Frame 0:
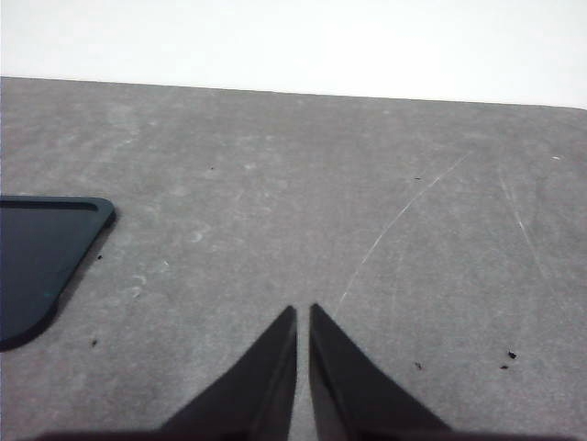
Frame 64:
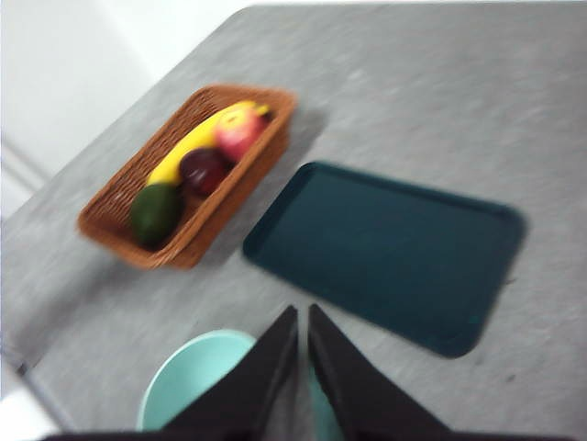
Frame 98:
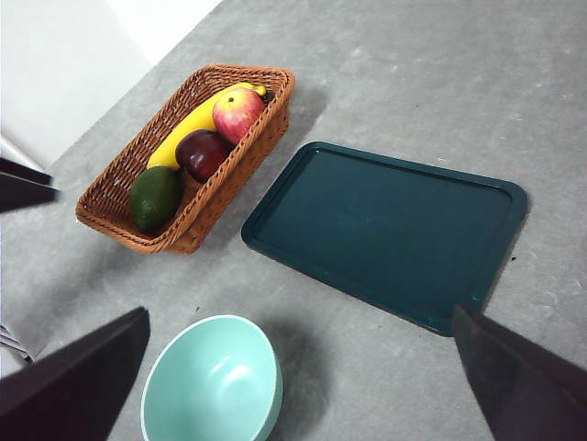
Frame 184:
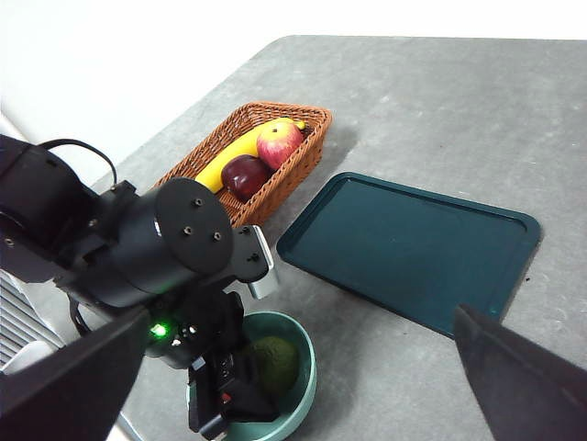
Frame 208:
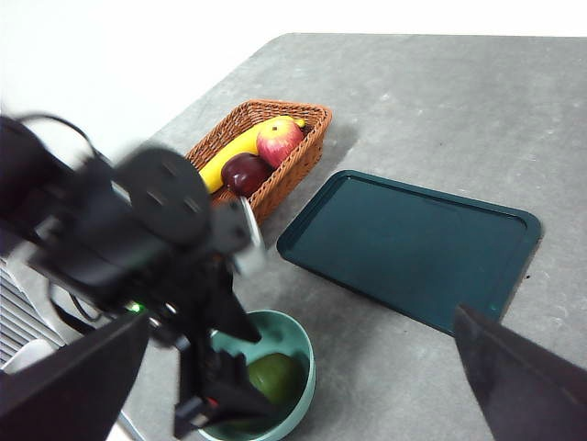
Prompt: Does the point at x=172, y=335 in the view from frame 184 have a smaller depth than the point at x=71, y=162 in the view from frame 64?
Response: Yes

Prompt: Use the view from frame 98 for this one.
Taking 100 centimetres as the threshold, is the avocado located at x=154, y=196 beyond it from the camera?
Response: No

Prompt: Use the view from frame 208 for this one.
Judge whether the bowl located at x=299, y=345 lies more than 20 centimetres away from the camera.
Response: Yes

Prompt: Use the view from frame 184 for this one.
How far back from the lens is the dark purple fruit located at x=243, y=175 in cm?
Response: 56.5 centimetres

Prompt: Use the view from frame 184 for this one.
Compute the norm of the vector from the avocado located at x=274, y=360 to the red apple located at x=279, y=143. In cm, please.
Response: 30.8 centimetres

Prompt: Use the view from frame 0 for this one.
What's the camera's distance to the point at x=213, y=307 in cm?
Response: 28.3 centimetres

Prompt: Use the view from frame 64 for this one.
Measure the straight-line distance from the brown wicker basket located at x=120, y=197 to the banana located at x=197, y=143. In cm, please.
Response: 12.9 centimetres

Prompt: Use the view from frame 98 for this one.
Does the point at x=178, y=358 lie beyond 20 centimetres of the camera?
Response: Yes

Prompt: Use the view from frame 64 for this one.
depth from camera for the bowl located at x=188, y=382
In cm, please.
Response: 37.6 centimetres

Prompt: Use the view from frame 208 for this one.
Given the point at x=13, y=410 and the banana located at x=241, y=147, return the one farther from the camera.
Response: The banana located at x=241, y=147

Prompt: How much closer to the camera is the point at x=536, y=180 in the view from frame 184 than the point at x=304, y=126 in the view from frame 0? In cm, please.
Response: 10.1 centimetres

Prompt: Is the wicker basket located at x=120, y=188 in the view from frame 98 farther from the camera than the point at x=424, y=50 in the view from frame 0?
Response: No

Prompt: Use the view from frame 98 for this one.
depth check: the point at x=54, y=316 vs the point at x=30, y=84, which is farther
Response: The point at x=30, y=84

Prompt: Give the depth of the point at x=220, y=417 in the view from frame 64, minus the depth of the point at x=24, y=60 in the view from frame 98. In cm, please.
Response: -121.1 centimetres

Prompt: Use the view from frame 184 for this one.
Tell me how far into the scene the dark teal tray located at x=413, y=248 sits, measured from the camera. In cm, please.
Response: 46.4 centimetres

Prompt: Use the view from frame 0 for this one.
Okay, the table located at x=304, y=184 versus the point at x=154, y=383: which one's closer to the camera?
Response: The point at x=154, y=383

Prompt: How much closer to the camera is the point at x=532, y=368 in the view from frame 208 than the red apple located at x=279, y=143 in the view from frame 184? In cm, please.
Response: 48.7 centimetres

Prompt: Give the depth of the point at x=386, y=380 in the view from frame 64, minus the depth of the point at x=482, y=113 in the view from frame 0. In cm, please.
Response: -59.0 centimetres

